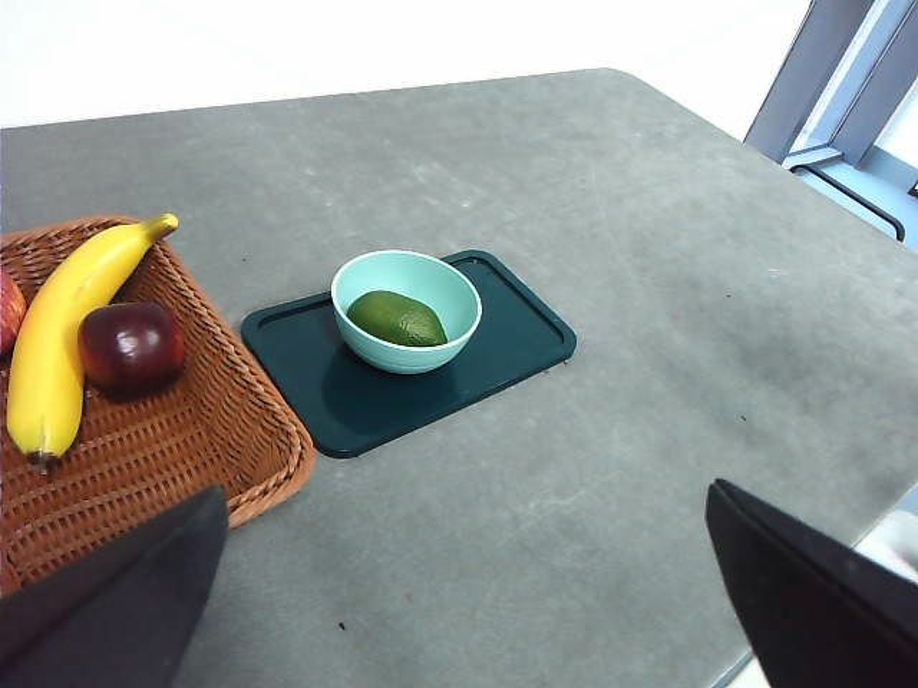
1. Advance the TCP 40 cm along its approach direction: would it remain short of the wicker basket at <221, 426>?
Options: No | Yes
No
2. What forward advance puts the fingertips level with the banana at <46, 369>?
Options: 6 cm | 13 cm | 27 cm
27 cm
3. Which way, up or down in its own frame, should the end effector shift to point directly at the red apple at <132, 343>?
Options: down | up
down
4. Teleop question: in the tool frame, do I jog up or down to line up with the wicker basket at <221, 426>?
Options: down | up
down
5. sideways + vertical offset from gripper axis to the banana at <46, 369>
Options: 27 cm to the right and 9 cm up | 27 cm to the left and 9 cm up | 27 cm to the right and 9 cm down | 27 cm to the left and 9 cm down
27 cm to the left and 9 cm down
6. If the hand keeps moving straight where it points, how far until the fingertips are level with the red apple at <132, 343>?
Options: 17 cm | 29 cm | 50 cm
29 cm
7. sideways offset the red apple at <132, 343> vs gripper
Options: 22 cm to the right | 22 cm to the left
22 cm to the left
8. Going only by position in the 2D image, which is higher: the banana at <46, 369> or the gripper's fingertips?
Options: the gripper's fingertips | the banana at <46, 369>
the banana at <46, 369>
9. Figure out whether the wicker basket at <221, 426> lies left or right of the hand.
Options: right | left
left
